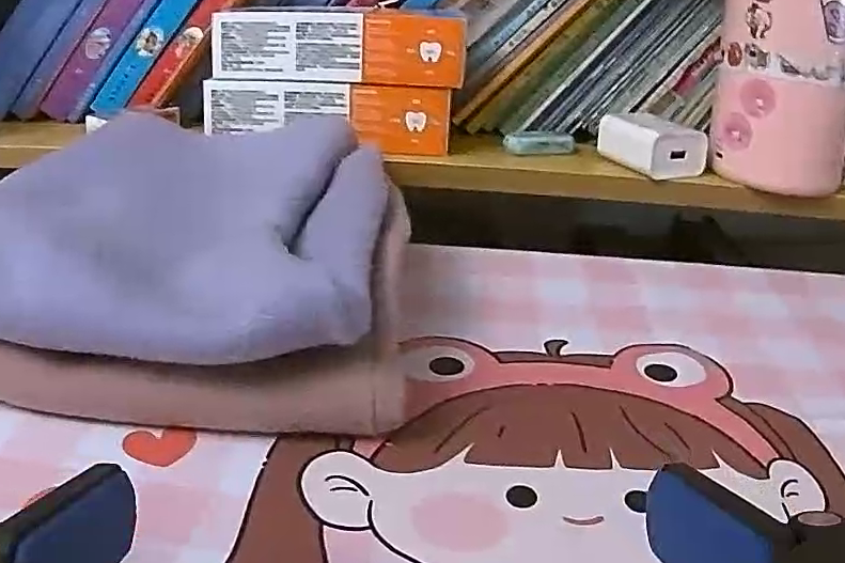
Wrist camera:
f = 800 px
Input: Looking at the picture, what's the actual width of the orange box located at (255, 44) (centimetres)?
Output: Probably around 4.2 centimetres.
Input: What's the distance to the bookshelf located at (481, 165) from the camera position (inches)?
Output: That's 17.5 inches.
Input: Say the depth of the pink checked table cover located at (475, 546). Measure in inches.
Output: Around 8.5 inches.
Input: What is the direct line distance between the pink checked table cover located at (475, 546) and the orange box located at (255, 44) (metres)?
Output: Close to 0.325 metres.
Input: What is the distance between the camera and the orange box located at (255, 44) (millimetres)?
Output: Looks like 441 millimetres.
